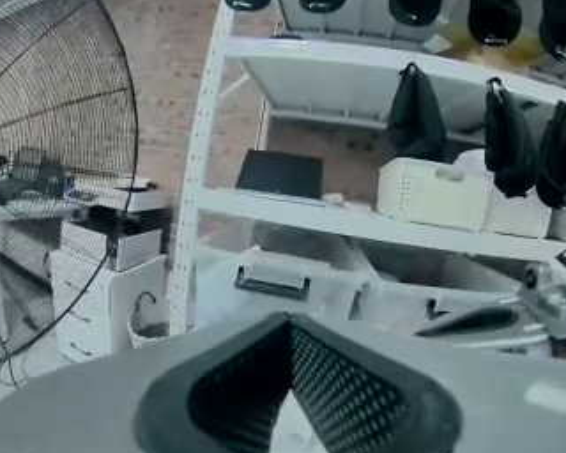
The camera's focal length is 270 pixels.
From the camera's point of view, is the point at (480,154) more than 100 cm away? no
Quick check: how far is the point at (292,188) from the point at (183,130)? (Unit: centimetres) 83.0
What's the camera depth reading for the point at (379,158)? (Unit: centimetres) 117.2
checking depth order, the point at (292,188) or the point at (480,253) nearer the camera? point at (480,253)
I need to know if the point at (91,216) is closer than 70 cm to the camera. no
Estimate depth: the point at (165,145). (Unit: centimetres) 136.2
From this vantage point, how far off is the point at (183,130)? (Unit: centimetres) 133.2
